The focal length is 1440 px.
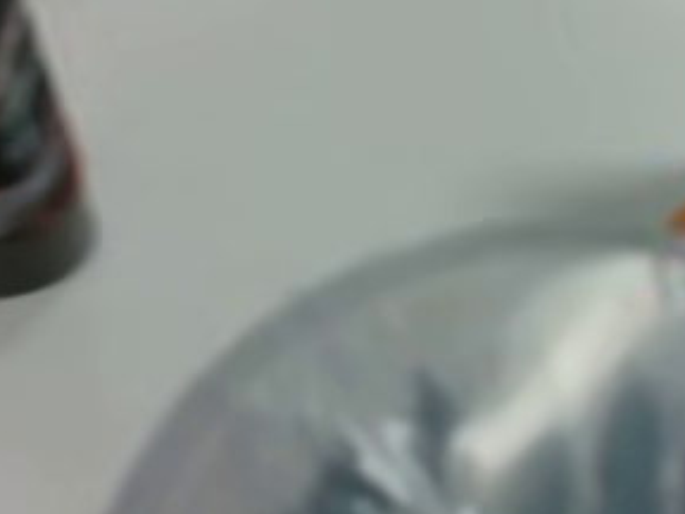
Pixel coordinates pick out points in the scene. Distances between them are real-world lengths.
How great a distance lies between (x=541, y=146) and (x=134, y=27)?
0.180 metres

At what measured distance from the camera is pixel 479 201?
1.766ft

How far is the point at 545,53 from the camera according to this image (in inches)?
23.84

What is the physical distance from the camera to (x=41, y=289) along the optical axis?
0.511 meters

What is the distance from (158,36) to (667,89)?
0.212 metres

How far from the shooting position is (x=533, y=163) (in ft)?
1.819

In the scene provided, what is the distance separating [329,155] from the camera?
55.7 centimetres

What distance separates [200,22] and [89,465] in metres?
0.231

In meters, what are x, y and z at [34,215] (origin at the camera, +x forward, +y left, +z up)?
(0.493, 0.101, 0.014)

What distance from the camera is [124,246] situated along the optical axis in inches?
20.59

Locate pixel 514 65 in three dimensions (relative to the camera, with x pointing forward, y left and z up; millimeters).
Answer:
(600, -72, 80)

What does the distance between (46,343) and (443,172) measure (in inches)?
6.30

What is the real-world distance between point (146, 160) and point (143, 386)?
110 millimetres

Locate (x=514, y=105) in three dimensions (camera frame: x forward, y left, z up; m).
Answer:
(0.580, -0.070, 0.061)

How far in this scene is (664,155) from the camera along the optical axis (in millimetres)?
559

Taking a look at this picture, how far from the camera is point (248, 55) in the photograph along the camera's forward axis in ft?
1.976

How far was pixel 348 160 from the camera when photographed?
55.5 cm
